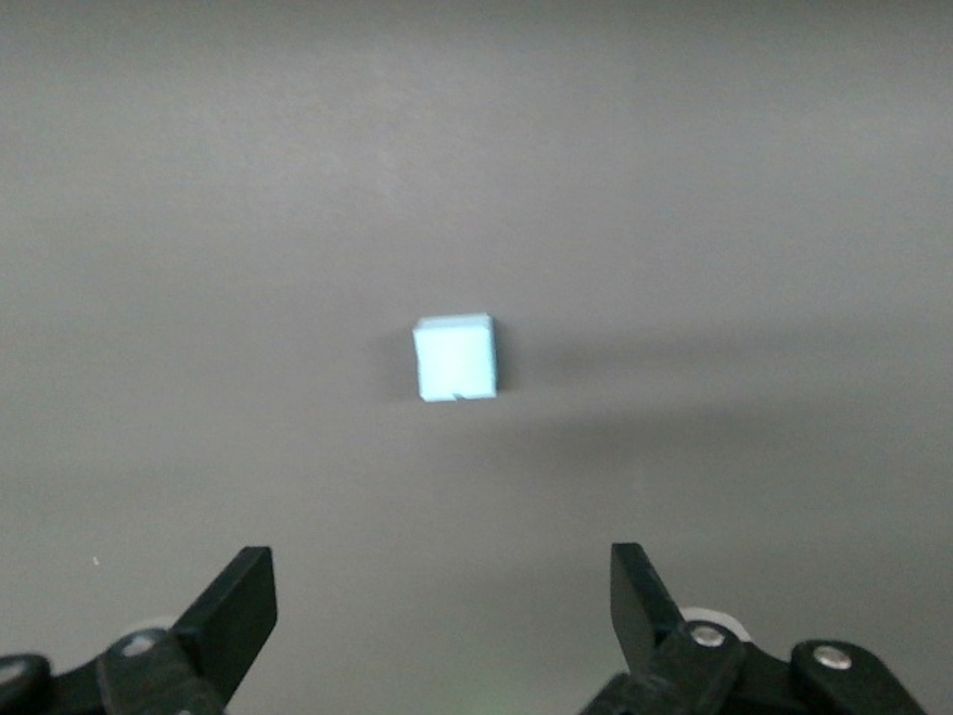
How far up or down in the gripper frame must the TCP shift to be aligned with the block? Answer: 5.2 cm up
From the tips of the fingers, how far forward along the approach axis is the block? Answer: 31.4 cm
